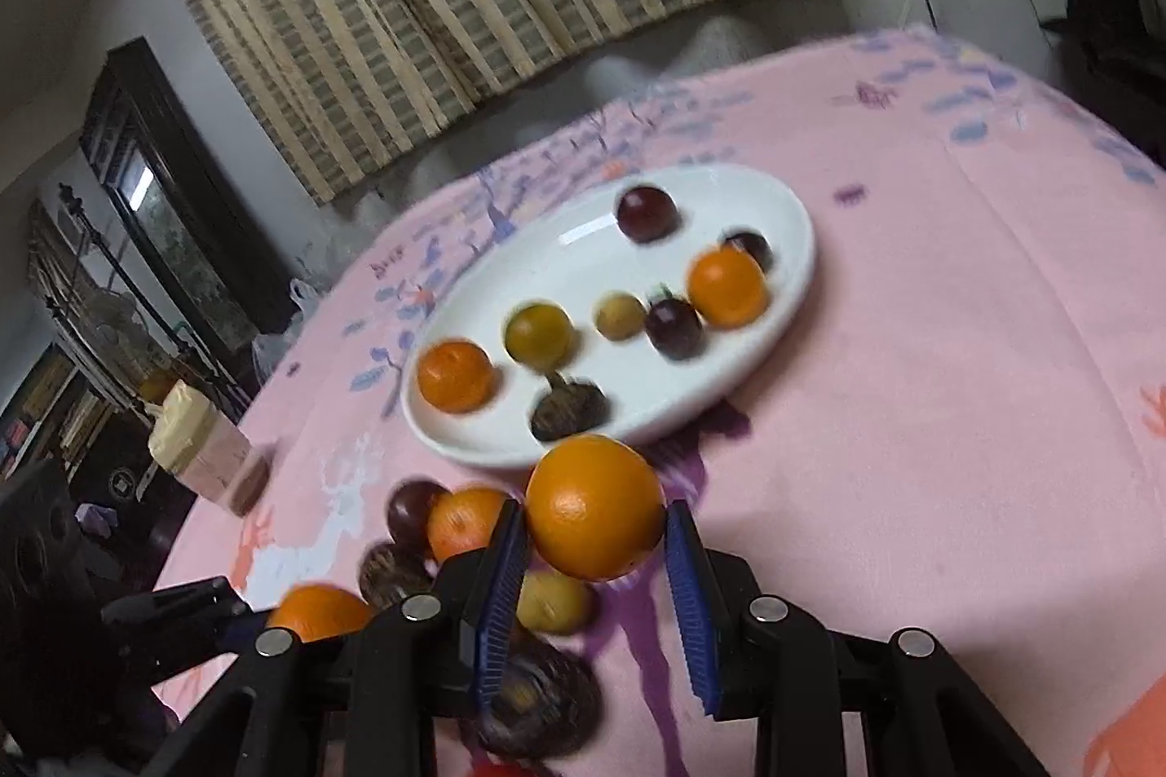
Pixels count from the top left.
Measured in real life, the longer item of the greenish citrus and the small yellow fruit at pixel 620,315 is the greenish citrus.
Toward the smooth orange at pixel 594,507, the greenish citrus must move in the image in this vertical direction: down.
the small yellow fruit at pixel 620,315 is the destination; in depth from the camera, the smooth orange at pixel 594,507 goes farther
